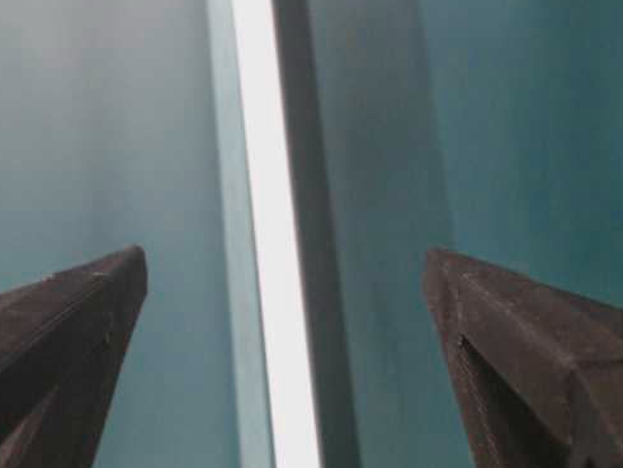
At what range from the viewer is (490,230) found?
1.139ft

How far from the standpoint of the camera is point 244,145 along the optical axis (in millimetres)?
359

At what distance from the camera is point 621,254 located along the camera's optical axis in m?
0.341

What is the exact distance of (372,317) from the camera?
0.344 metres

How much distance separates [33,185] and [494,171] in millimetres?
201

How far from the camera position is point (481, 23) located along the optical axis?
0.365 m

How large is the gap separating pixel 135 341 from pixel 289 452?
0.080 metres

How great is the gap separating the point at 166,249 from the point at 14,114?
96 millimetres

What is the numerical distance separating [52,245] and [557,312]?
11.40 inches

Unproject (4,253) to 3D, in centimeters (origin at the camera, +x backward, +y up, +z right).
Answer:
(-35.9, -0.8, -13.5)

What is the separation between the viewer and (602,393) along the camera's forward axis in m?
0.086

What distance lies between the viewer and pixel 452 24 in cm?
36.6

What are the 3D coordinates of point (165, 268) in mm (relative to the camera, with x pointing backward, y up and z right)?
(-354, -15, -63)

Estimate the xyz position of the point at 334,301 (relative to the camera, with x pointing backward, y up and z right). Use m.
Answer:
(-0.347, -0.028, 0.010)

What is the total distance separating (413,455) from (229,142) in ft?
0.501

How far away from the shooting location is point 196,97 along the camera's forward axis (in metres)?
0.366

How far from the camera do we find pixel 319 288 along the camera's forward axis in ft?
1.140

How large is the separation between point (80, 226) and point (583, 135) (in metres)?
0.219
